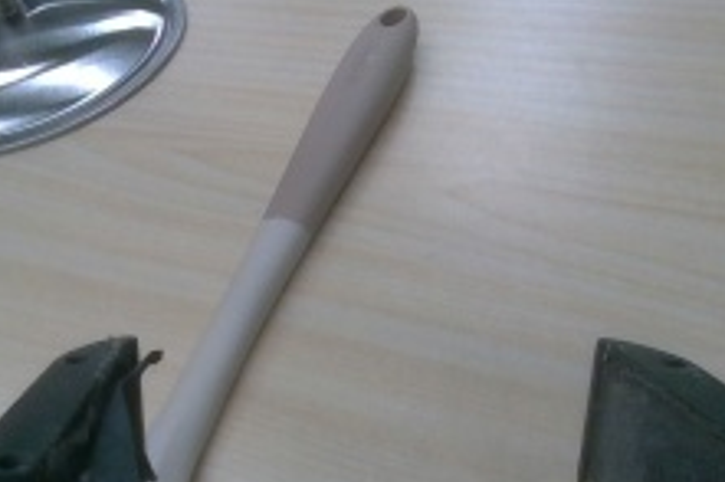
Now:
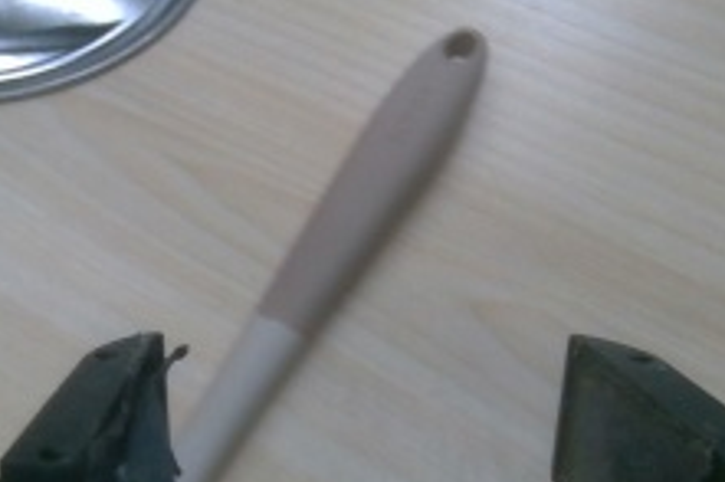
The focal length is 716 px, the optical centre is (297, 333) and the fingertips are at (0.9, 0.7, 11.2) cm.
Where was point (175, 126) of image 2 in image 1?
[174, 131]
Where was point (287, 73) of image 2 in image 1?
[258, 78]
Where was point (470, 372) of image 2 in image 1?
[459, 237]
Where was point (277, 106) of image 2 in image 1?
[254, 100]
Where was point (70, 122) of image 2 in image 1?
[90, 146]
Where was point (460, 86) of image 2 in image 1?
[400, 44]
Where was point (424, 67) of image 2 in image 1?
[366, 36]
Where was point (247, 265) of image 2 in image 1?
[249, 204]
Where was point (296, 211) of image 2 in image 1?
[284, 160]
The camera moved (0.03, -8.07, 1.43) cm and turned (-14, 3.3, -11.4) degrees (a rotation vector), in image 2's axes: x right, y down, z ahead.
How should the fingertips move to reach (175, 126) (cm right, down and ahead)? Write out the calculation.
Same point in image 1: (174, 131)
Lens distortion: small
Corrected for the turn = (174, 131) rotated by (14, -3.3, 11.4) degrees = (181, -107)
Disparity in y = -107 - 126 = -233 px
Pixels from centre = -107 - 333 = -440 px
Depth = (focal length * move down - pixels from centre * move ahead) / disparity = (716 * (-8.07) - (-440) * 1.43) / (-233) = (-5778.12 - (-629.2)) / (-233) = -5148.92 / (-233) = 22.1 cm
Right of the camera = (x - centre x) * depth / focal length = (175 - 297) * 22.1 / 716 = -3.8 cm
Down from the camera = (y - centre y) * depth / focal length = (126 - 333) * 22.1 / 716 = -6.4 cm
Offset = (right, down, depth) - fingertips = (-3.8, -6.4, 22.1) - (0.9, 0.7, 11.2) = (-4.7, -7.1, 10.9) cm
Between the fingers? no
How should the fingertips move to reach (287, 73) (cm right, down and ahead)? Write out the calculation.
Same point in image 1: (258, 78)
Lens distortion: small
Corrected for the turn = (258, 78) rotated by (14, -3.3, 11.4) degrees = (286, -150)
Disparity in y = -150 - 73 = -223 px
Pixels from centre = -150 - 333 = -483 px
Depth = (focal length * move down - pixels from centre * move ahead) / disparity = (716 * (-8.07) - (-483) * 1.43) / (-223) = (-5778.12 - (-690.69)) / (-223) = -5087.43 / (-223) = 22.8 cm
Right of the camera = (x - centre x) * depth / focal length = (287 - 297) * 22.8 / 716 = -0.3 cm
Down from the camera = (y - centre y) * depth / focal length = (73 - 333) * 22.8 / 716 = -8.3 cm
Offset = (right, down, depth) - fingertips = (-0.3, -8.3, 22.8) - (0.9, 0.7, 11.2) = (-1.2, -9.0, 11.6) cm
Between the fingers? no
